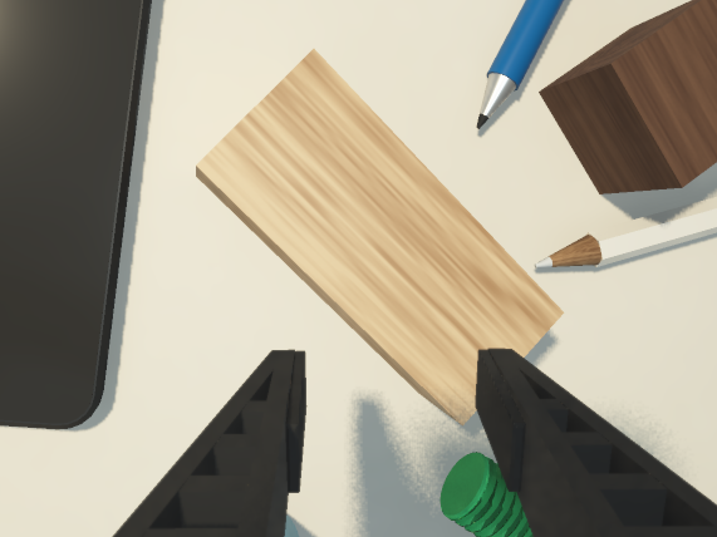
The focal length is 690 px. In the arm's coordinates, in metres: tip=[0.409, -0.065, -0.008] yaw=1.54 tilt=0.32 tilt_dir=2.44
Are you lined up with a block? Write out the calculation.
Block: at (376, 235)
Spot straight below the gripper: (324, 326)
Error right in the image ≈ 0.006 m
Error up in the image ≈ 0.026 m
Image right, in the arm's axes = (cos(yaw), sin(yaw)) = (cos(1.54), sin(1.54)) = (0.031, 1.000)
Image up, in the arm's axes = (-sin(yaw), cos(yaw)) = (-1.000, 0.031)
Move = error right · image right + error up · image up = 0.006 · (0.031, 1.000) + 0.026 · (-1.000, 0.031) = (-0.026, 0.007) m
Goal = tip + move = (0.409, -0.065) + (-0.026, 0.007) = (0.383, -0.058) m
Length of the move = √((-0.026)² + 0.007²) = 0.027 m
Lined up (within 0.02 m)? 0.027 ≥ 0.02, so no
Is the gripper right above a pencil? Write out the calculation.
Pencil: at (682, 223)
Spot straight below the gripper: (324, 326)
Error right in the image ≈ 0.107 m
Error up in the image ≈ 0.028 m
Image right, in the arm's axes = (cos(yaw), sin(yaw)) = (cos(1.54), sin(1.54)) = (0.031, 1.000)
Image up, in the arm's axes = (-sin(yaw), cos(yaw)) = (-1.000, 0.031)
Move = error right · image right + error up · image up = 0.107 · (0.031, 1.000) + 0.028 · (-1.000, 0.031) = (-0.025, 0.108) m
Goal = tip + move = (0.409, -0.065) + (-0.025, 0.108) = (0.384, 0.043) m
Length of the move = √((-0.025)² + 0.108²) = 0.111 m
Lined up (within 0.02 m)? 0.111 ≥ 0.02, so no
